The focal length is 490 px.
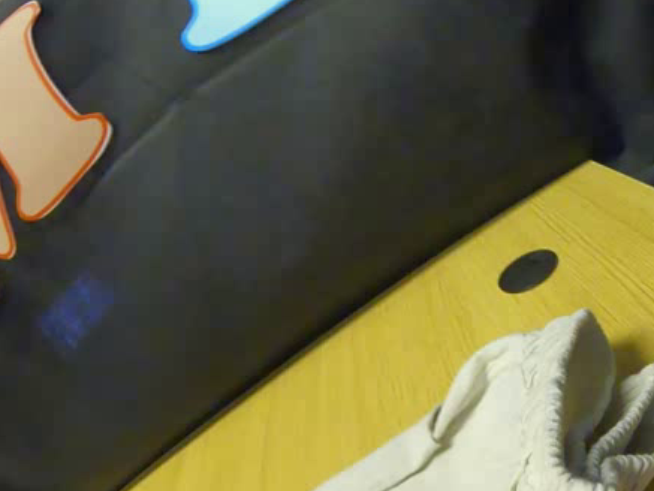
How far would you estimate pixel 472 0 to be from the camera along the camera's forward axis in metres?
0.40

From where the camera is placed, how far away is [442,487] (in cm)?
19.5

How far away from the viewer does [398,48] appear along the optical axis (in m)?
0.42

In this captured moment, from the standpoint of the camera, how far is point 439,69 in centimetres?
42.4

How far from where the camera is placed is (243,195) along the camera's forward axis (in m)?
0.47

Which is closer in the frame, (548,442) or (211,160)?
(548,442)

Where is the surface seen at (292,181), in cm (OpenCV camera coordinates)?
(-3.6, -6.7, 46.0)

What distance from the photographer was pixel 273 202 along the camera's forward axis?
0.47 m

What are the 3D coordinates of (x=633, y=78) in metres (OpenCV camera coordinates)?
(0.307, -0.224, 0.421)

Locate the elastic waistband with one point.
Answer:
[584,419]

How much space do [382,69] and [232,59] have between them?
0.15 meters

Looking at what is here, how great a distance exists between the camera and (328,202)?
0.47 metres

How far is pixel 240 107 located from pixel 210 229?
5.22 inches

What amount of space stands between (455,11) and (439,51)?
0.162 feet

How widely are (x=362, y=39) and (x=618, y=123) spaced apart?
296mm

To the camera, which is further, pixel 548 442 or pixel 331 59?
pixel 331 59

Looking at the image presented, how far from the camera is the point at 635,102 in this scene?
429 mm
